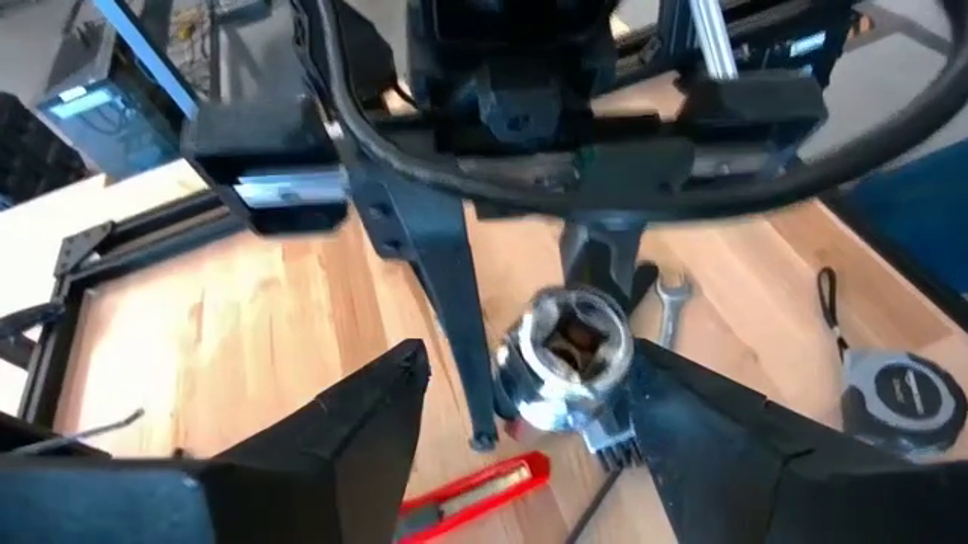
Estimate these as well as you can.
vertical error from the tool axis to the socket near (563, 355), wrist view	0.3 inches up
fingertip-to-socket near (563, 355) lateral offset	0.2 inches right
